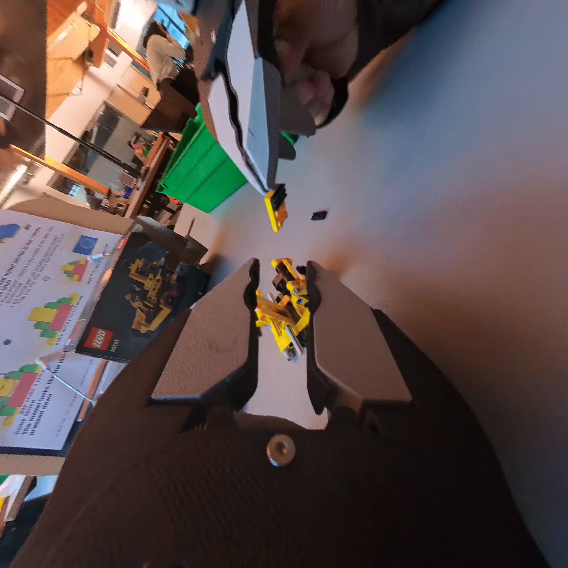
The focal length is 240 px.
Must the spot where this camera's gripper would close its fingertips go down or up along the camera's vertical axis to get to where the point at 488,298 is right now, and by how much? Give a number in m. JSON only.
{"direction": "down", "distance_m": 0.022}

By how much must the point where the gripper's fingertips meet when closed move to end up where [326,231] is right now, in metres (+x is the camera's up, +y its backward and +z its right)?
(0.032, -0.062, 0.038)

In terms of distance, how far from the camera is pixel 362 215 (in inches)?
7.46

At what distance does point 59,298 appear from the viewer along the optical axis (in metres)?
0.320

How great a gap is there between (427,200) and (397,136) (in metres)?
0.077

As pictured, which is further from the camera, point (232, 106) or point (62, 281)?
point (62, 281)

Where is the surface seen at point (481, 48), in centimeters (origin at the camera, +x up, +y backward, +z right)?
(16.5, -16.7, 13.8)

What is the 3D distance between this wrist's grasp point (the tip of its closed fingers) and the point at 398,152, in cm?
13.0

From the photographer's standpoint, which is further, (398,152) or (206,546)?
(398,152)

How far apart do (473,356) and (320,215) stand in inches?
6.29

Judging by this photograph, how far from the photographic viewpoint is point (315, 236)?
0.729ft

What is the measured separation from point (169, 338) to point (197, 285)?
28.1 centimetres

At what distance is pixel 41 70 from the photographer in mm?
3734

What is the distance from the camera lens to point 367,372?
7.0 centimetres

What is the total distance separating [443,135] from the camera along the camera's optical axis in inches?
6.41

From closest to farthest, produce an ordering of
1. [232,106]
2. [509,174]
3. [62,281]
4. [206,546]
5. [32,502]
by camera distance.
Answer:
1. [206,546]
2. [509,174]
3. [232,106]
4. [62,281]
5. [32,502]

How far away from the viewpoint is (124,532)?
0.040 metres

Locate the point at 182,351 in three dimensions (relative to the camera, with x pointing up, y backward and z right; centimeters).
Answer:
(-2.1, -7.6, -3.3)

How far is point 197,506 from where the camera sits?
0.042m

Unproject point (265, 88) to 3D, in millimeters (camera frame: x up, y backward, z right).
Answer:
(104, -127, -10)

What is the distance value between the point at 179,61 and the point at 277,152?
410.5cm

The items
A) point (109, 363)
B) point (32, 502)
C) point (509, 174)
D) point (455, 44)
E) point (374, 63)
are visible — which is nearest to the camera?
point (509, 174)

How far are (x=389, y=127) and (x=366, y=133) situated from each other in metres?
0.025

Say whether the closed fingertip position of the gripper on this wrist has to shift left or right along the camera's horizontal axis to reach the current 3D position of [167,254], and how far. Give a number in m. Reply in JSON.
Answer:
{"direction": "left", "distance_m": 0.153}

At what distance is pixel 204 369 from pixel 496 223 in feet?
0.499

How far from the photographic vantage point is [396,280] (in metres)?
0.149

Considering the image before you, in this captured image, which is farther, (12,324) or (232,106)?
(12,324)
